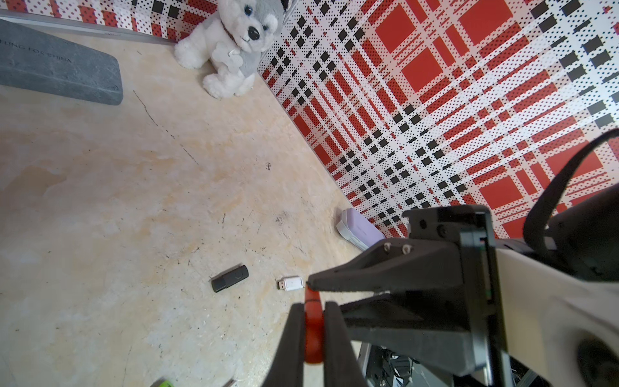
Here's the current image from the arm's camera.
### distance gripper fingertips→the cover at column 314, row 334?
I'd put it at 1.4 centimeters.

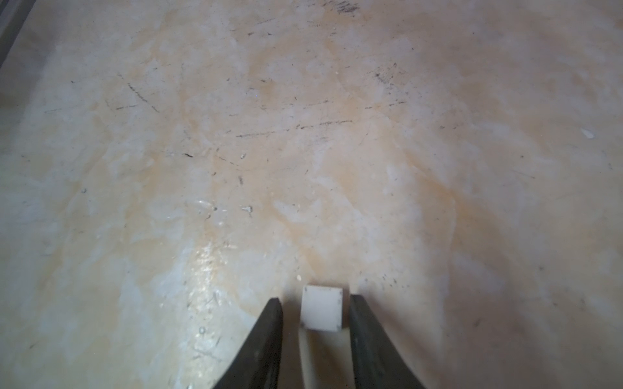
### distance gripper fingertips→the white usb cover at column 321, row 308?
I'd put it at 0.4 centimeters.

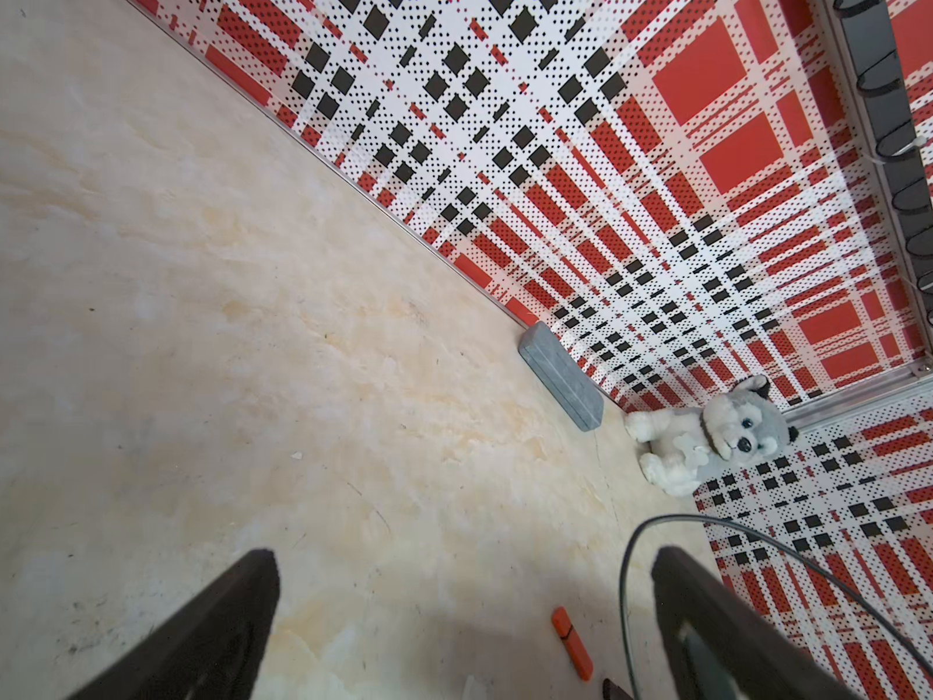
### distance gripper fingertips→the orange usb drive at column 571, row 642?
I'd put it at 35.6 centimeters.

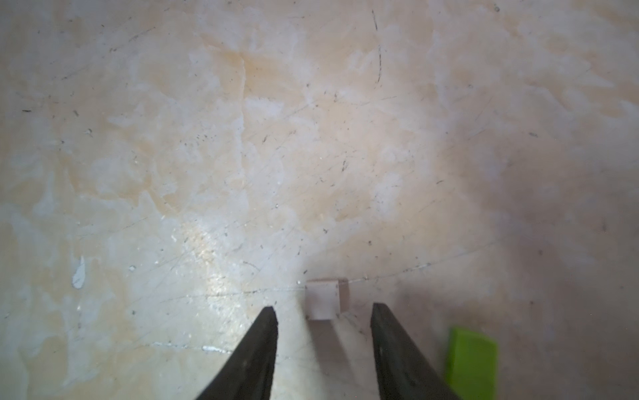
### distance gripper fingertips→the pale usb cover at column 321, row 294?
I'd put it at 2.1 centimeters.

